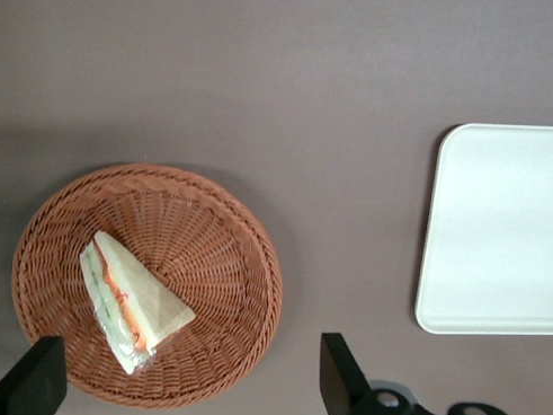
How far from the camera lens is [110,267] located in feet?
1.474

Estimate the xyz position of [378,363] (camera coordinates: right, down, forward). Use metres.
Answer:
(0.134, 0.206, 0.592)

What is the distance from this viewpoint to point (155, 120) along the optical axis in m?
0.477

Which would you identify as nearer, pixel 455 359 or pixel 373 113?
pixel 373 113

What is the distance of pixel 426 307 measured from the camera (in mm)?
568

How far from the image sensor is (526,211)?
544 mm

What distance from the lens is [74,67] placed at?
0.454 m

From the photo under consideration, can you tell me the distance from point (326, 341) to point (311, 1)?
409mm

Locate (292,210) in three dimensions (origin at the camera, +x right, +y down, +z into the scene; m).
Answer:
(0.018, 0.003, 0.521)

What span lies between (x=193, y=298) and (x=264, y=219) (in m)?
0.128

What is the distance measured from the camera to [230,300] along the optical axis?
534 mm

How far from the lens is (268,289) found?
1.581 feet

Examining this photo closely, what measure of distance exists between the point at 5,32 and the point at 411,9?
0.434m

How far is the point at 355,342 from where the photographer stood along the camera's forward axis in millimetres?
580

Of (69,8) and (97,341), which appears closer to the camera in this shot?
(69,8)

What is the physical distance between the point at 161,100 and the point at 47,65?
0.127m

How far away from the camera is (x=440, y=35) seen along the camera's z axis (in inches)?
18.90

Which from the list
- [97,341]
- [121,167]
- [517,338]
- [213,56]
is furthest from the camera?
[517,338]

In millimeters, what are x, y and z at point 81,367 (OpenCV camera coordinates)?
(-232, 190, 510)

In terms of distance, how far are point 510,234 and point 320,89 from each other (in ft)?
0.967

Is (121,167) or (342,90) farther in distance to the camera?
(342,90)

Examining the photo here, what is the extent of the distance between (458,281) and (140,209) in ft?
1.312

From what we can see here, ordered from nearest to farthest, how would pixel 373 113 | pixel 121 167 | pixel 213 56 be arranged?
pixel 121 167, pixel 213 56, pixel 373 113
